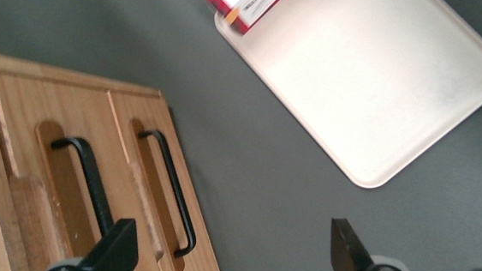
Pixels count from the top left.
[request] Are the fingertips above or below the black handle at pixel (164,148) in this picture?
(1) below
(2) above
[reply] (1)
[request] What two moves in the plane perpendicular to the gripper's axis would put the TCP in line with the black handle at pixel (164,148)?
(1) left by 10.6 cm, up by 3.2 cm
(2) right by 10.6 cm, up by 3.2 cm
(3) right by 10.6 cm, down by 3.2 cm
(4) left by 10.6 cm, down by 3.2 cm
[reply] (4)
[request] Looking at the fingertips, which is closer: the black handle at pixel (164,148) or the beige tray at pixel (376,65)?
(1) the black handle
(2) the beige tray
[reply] (1)
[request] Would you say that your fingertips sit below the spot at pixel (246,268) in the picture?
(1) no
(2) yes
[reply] (1)
